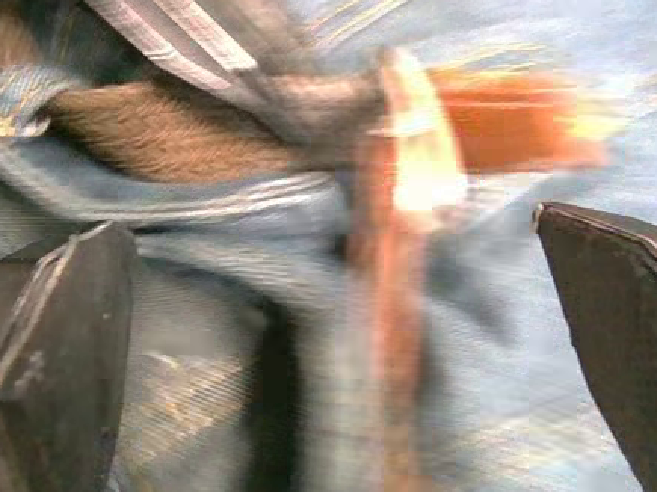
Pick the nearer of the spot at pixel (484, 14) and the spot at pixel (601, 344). The spot at pixel (601, 344).
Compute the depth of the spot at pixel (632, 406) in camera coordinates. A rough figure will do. Approximately 8 centimeters.
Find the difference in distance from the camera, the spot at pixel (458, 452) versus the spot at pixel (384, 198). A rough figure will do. Approximately 2 centimeters.
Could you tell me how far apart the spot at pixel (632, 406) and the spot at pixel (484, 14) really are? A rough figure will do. Approximately 15 centimeters.
